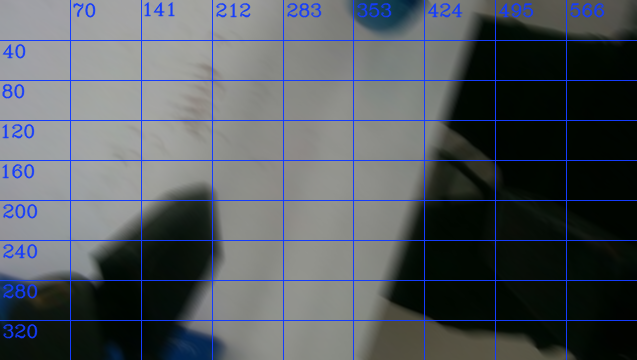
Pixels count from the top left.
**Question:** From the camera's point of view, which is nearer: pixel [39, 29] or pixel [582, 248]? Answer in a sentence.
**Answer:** Pixel [582, 248] is closest.

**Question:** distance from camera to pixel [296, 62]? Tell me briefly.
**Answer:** 32.9 centimeters, roughly.

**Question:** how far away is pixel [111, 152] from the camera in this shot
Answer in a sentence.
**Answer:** It's roughly 32.3 centimeters from the lens.

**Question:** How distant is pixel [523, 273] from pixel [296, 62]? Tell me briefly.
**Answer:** Around 29.6 centimeters.

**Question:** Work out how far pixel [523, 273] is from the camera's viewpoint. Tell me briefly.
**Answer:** Depth: 8.1 centimeters.

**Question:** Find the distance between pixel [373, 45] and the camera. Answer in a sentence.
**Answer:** It's about 33.2 centimeters away.

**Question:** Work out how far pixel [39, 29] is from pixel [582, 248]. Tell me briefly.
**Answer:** roughly 44.9 centimeters

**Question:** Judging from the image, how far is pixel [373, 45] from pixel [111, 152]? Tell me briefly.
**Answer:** 28.4 centimeters or so.

